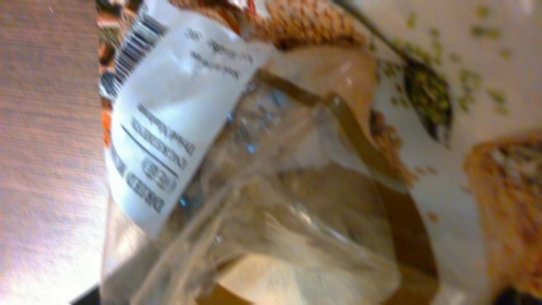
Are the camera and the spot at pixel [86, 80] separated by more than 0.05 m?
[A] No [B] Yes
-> B
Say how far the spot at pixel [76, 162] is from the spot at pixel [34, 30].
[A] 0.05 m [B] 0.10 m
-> A
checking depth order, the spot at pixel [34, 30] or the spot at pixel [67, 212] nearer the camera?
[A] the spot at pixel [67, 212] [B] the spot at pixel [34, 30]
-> B
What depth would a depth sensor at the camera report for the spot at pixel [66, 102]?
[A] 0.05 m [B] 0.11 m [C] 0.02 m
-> B
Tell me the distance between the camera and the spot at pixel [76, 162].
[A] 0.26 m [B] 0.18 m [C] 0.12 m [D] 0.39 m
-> C
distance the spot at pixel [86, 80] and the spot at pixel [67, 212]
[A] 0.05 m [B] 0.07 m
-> B
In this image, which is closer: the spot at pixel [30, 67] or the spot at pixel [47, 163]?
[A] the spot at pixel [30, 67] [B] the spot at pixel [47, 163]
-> A
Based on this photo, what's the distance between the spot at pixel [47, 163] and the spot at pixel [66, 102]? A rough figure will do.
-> 0.04 m
